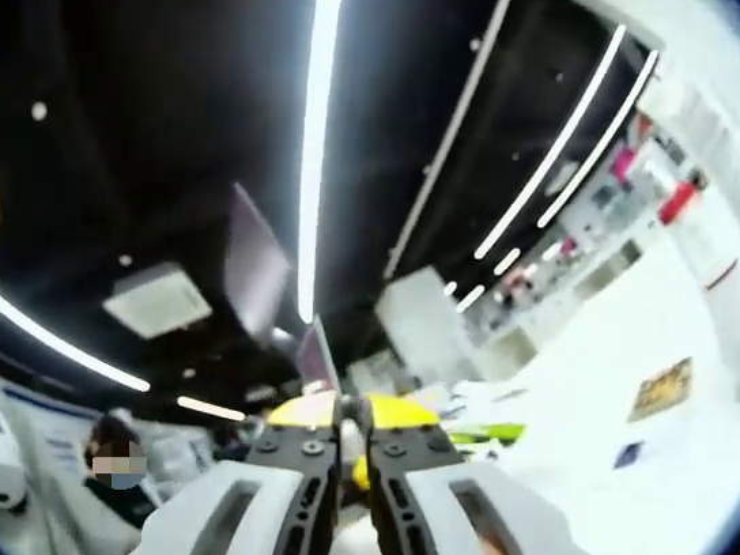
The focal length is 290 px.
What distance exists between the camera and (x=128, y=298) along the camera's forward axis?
6.564 feet

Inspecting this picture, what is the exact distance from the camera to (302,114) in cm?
196.4

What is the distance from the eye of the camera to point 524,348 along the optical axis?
3.14 metres

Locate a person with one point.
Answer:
(112,467)

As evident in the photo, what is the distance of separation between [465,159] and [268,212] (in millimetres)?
2408

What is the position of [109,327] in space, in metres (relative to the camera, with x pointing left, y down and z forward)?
(3.039, 0.622, 2.328)

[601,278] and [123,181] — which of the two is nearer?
[123,181]

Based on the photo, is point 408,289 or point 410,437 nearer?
point 410,437

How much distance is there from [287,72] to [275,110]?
12.70 inches

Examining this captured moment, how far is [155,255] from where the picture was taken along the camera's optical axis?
7.034 feet

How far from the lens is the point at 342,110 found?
7.002ft

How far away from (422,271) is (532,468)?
522.7cm

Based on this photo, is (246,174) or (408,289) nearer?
(246,174)

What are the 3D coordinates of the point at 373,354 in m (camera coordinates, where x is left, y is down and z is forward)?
(-0.076, 1.562, 5.744)

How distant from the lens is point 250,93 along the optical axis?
1599mm

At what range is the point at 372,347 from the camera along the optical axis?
18.843ft

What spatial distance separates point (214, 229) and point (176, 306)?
97.8 centimetres

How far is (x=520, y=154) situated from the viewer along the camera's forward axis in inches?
143.58
